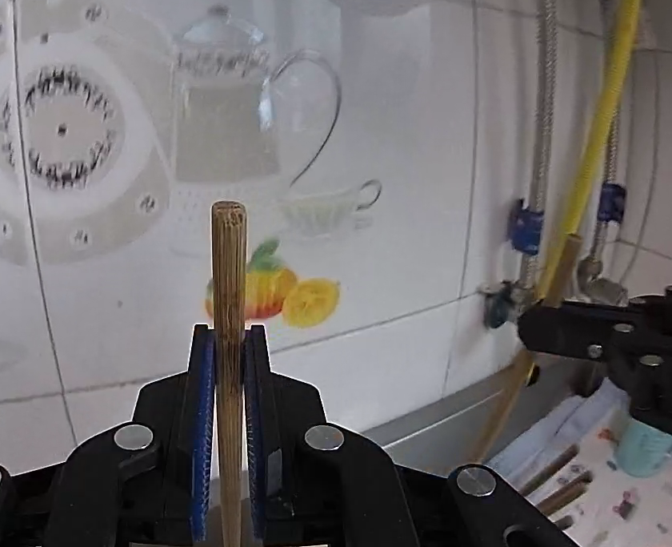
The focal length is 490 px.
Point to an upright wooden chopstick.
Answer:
(228, 258)

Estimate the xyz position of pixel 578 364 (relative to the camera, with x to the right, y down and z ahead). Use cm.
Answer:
(32.9, 12.7, 60.0)

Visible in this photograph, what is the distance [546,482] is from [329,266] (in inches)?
15.19

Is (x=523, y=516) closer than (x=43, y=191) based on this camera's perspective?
Yes

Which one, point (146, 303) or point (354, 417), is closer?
point (146, 303)

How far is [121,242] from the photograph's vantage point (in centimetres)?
26.0

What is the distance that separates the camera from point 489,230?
1.406 ft

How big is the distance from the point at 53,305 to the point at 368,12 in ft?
0.896

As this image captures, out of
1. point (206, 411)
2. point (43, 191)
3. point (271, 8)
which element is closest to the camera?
point (206, 411)

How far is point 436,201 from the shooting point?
38.1cm

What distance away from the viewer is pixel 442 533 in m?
0.073

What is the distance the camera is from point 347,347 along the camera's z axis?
0.381 metres

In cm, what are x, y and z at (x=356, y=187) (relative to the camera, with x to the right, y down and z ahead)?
(1.5, -5.8, 33.5)

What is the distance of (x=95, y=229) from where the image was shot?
250 millimetres

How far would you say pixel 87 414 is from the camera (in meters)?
0.285

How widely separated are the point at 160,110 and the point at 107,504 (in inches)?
9.13

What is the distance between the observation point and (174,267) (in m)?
0.283

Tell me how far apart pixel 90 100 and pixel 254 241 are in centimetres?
13.2
